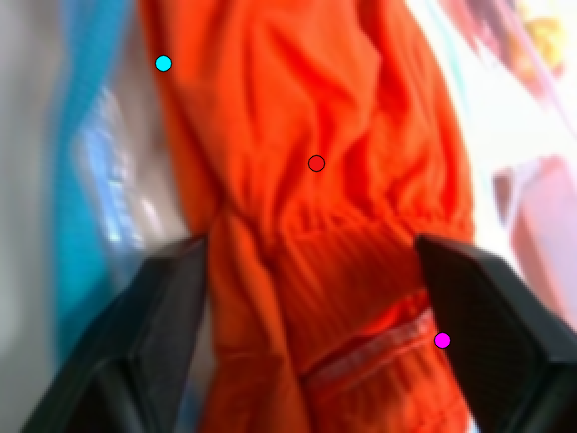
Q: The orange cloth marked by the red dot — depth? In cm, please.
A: Around 9.9 centimeters
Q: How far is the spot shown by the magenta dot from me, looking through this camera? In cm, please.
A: Around 8.9 centimeters
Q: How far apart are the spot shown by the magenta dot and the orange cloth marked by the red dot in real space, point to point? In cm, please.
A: Around 5.6 centimeters
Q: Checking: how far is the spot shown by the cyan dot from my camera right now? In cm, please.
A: Around 8.9 centimeters
